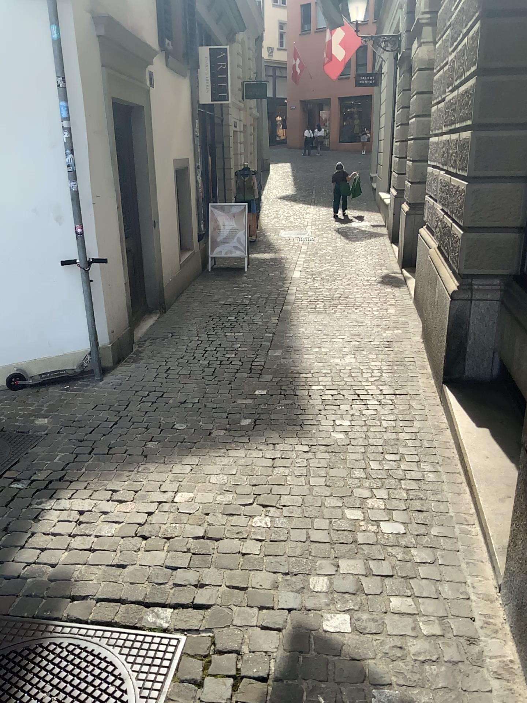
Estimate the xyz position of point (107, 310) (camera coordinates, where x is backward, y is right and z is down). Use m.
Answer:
(-4.91, -1.31, -0.28)

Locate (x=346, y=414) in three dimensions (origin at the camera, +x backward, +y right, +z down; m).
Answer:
(-4.01, 0.57, 0.49)

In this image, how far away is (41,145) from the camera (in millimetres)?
4203

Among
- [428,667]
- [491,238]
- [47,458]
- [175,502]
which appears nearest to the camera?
[428,667]

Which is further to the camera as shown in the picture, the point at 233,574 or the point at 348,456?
the point at 348,456

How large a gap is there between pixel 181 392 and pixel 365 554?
227 cm

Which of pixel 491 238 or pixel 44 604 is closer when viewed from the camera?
pixel 44 604

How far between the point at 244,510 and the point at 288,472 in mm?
468

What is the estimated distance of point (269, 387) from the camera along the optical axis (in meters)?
4.52

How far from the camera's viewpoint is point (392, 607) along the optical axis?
2.17 meters

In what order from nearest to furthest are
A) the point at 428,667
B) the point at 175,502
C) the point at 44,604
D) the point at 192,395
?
the point at 428,667 < the point at 44,604 < the point at 175,502 < the point at 192,395

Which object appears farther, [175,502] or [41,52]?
[41,52]

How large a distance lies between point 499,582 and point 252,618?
981mm

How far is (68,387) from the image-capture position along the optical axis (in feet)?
14.9

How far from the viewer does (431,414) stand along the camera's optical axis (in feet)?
13.0

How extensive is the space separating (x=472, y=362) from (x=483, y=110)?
1688 millimetres

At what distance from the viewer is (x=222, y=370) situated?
4879 mm

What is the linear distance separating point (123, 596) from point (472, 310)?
297cm

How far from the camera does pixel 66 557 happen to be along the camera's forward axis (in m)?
2.48

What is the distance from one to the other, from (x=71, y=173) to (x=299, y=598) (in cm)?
353

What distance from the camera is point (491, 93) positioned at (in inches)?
144

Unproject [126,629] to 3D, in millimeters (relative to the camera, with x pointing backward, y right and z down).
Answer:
(-2066, -482, 1009)

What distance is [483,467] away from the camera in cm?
308
